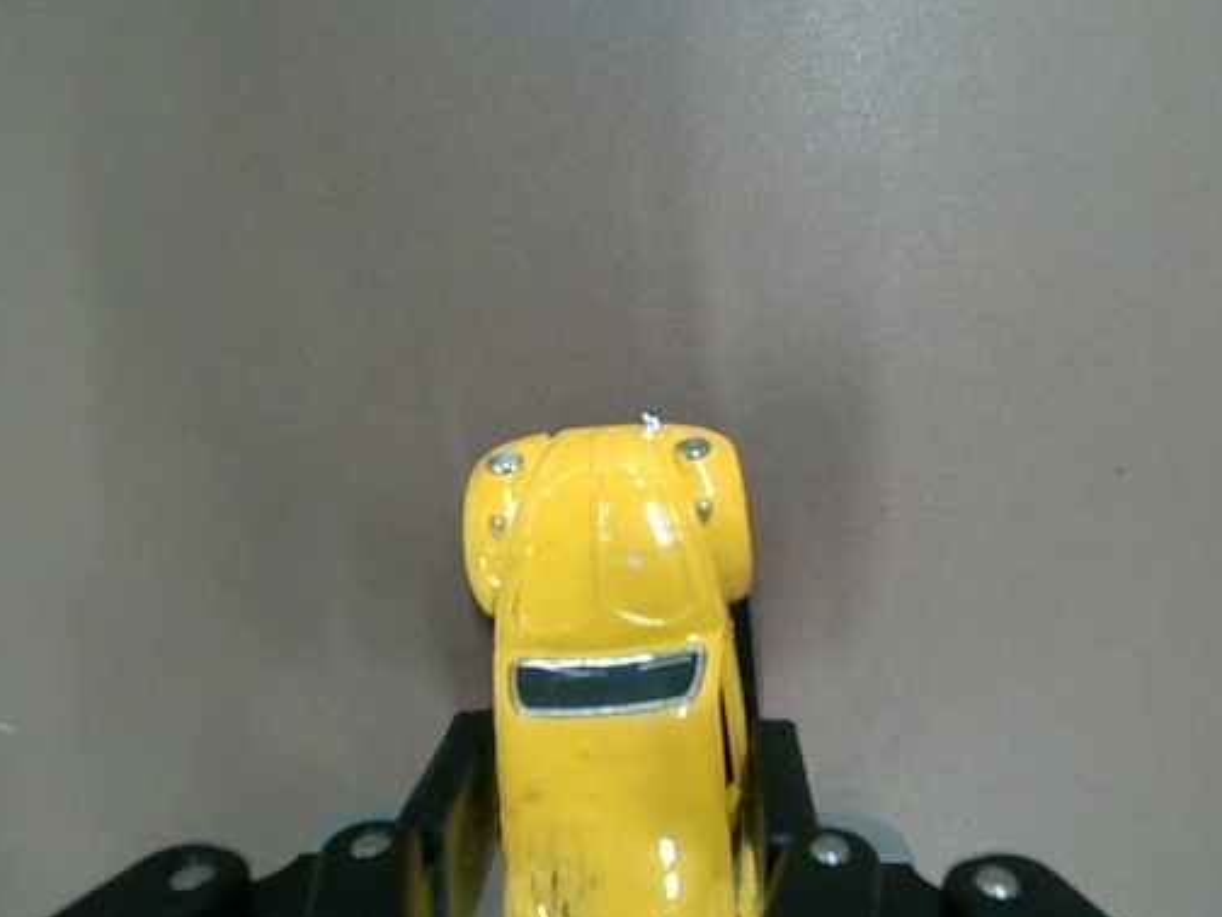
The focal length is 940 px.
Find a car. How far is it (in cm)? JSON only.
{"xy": [607, 532], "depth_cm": 14.0}
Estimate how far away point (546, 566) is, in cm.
13.9
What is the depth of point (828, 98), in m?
0.17
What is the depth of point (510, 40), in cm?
16.8
